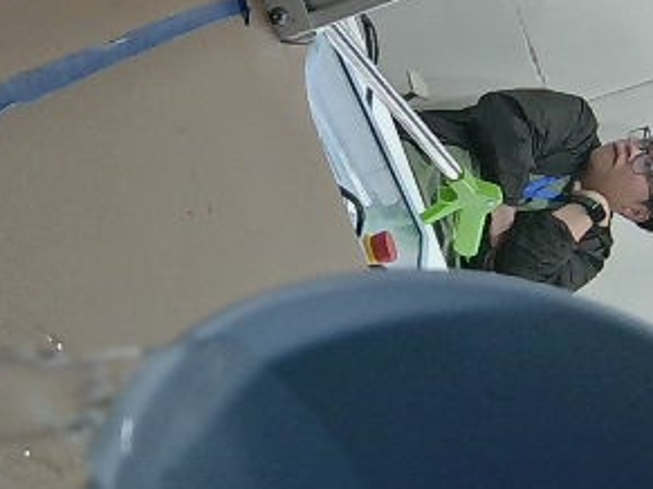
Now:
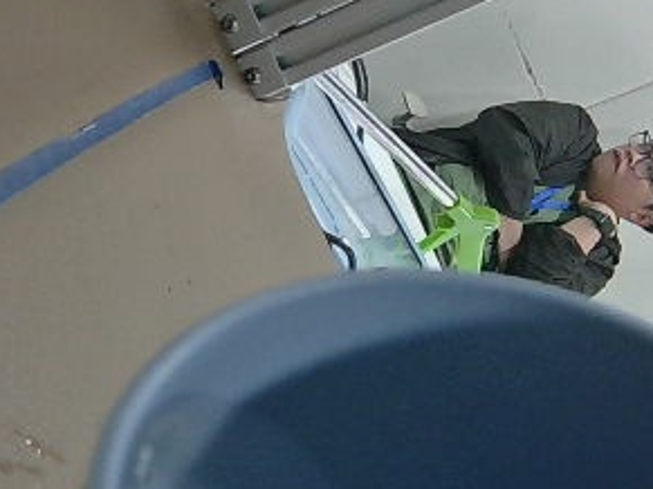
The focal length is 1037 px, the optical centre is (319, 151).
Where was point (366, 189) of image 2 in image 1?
[373, 156]
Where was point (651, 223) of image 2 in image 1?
[645, 219]
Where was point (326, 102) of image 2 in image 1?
[338, 62]
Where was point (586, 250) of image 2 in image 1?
[577, 237]
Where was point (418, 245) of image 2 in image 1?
[419, 216]
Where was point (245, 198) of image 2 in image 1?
[265, 136]
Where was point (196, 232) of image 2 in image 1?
[217, 161]
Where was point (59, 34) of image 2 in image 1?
out of view
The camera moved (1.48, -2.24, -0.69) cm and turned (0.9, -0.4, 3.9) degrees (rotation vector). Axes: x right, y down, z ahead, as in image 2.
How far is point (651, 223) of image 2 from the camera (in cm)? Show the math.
Same point in image 1: (645, 219)
Lens distortion: small
Without the rotation = (645, 219) rotated by (-0.9, 0.4, -3.9) degrees = (658, 213)
Disparity in y = 213 - 223 = -10 px
Pixels from centre = 213 - 151 = 62 px
Depth = (focal length * move down - pixels from centre * move ahead) / disparity = (1037 * (-2.24) - 62 * (-0.69)) / (-10) = (-2322.88 - (-42.78)) / (-10) = -2280.1 / (-10) = 228.0 cm
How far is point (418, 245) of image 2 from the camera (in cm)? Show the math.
Same point in image 1: (419, 216)
Lens distortion: small
Without the rotation = (419, 216) rotated by (-0.9, 0.4, -3.9) degrees = (431, 225)
Disparity in y = 225 - 245 = -20 px
Pixels from centre = 225 - 151 = 74 px
Depth = (focal length * move down - pixels from centre * move ahead) / disparity = (1037 * (-2.24) - 74 * (-0.69)) / (-20) = (-2322.88 - (-51.06)) / (-20) = -2271.82 / (-20) = 113.6 cm
